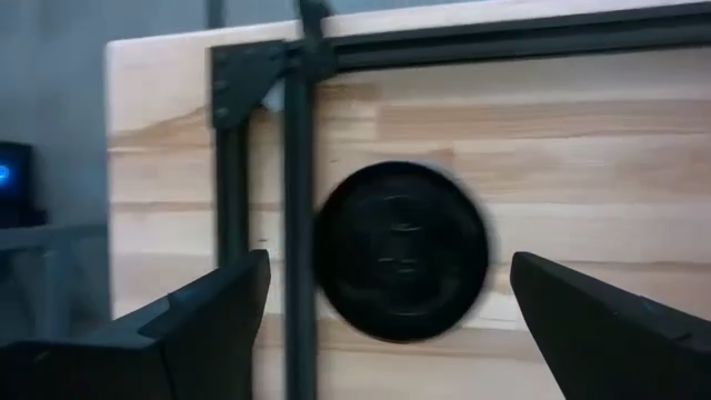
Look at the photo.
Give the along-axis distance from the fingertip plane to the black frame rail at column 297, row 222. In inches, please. 5.5
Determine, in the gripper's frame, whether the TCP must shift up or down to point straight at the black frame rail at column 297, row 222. down
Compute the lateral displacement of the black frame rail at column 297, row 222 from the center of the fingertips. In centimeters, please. left by 5.4
